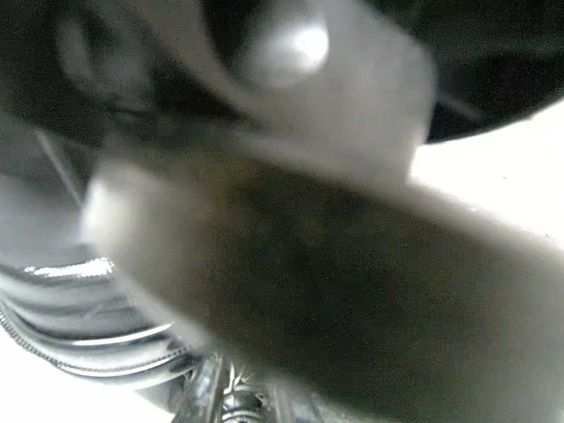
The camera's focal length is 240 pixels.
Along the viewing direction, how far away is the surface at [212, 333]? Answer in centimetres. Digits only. 6.2
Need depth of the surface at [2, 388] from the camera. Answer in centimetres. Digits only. 13.8
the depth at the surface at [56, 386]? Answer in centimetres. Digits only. 14.3
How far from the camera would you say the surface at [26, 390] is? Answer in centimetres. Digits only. 13.9
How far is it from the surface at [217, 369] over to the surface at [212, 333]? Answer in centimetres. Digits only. 3.4
